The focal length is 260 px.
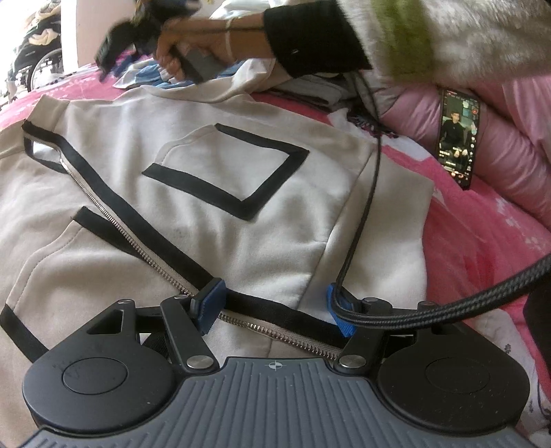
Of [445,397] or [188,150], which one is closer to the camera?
[445,397]

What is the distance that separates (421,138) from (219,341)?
1.366 ft

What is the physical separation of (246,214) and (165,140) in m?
0.144

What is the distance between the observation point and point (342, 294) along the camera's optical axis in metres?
0.125

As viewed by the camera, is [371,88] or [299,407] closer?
[299,407]

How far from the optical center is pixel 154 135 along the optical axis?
0.831 feet

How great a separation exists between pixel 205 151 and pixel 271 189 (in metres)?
0.085

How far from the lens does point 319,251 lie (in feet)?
0.548

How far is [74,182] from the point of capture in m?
0.189

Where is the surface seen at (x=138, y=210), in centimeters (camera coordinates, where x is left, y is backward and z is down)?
(10.3, -17.5, -1.2)

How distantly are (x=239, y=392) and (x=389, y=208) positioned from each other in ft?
0.623

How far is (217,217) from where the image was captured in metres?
0.177

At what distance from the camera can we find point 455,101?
0.309 m

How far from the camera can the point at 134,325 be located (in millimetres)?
74

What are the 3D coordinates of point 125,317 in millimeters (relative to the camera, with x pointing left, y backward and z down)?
(55, -78, 33)

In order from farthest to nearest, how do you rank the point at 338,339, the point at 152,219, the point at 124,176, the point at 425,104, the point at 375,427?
the point at 425,104
the point at 124,176
the point at 152,219
the point at 338,339
the point at 375,427

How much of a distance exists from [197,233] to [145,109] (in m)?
0.237

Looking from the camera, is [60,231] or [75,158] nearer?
[60,231]

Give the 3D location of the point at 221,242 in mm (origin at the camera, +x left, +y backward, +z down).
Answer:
(36, -166, 10)

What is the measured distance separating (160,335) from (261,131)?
0.240 metres

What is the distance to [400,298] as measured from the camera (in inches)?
5.78

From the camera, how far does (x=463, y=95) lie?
0.992 feet

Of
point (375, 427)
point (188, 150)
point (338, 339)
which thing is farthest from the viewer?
point (188, 150)
